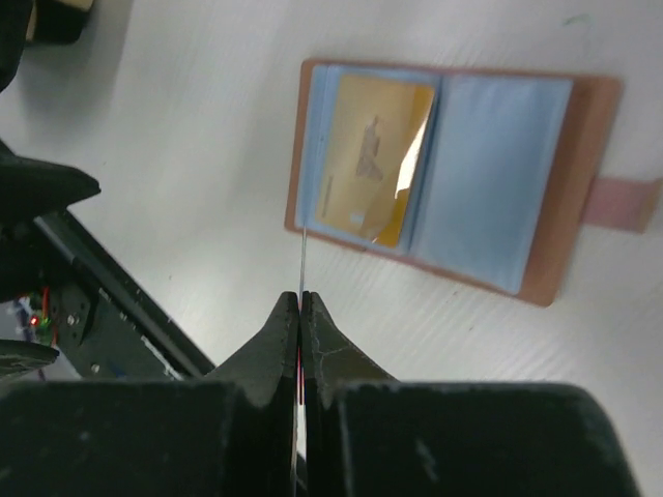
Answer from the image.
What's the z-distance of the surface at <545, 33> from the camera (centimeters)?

Depth: 20.4 cm.

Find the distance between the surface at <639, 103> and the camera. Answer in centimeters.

It's 19.2 cm away.

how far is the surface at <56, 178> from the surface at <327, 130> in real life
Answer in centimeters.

Somewhere around 14.4 cm.

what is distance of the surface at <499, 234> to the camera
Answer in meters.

It's about 0.218 m away.

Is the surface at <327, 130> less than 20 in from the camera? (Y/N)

Y

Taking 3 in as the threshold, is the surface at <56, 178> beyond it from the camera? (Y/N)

Y

